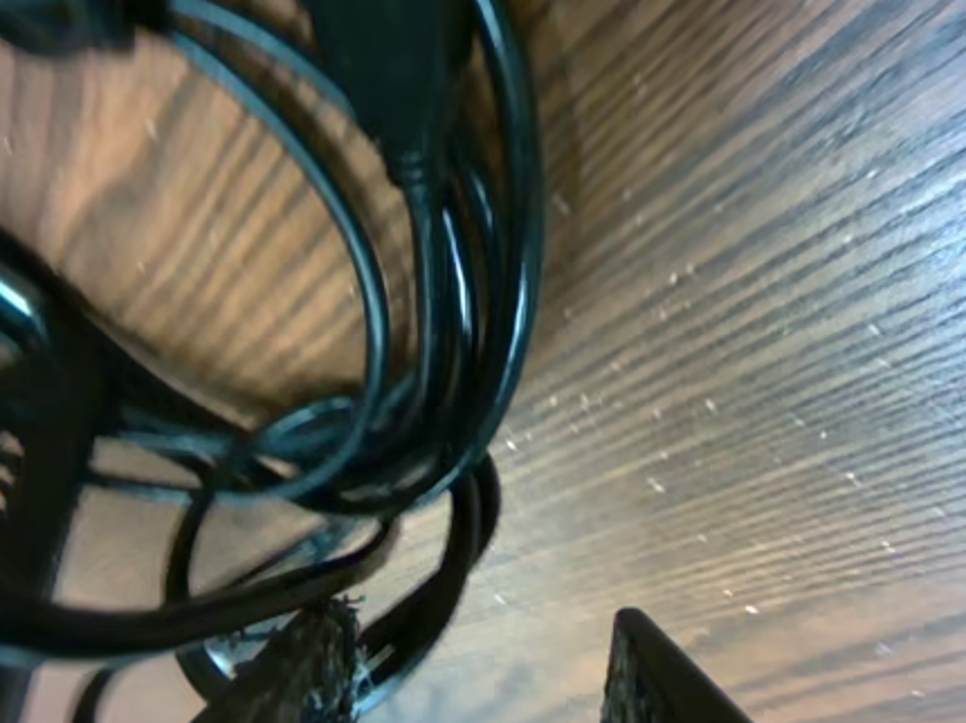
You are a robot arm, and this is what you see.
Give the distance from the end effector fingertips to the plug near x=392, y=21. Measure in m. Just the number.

0.075

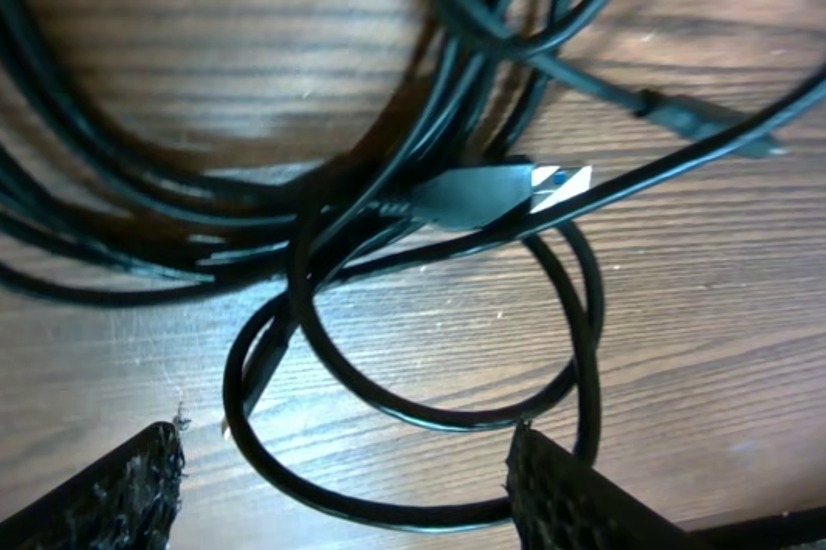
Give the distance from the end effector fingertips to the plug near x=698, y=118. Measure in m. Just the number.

0.130

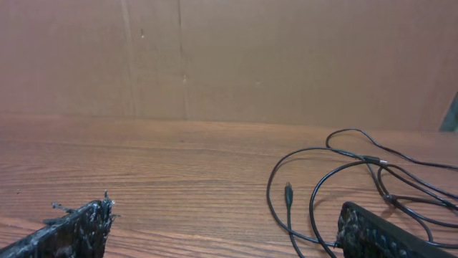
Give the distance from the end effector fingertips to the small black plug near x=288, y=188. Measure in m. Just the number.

0.308

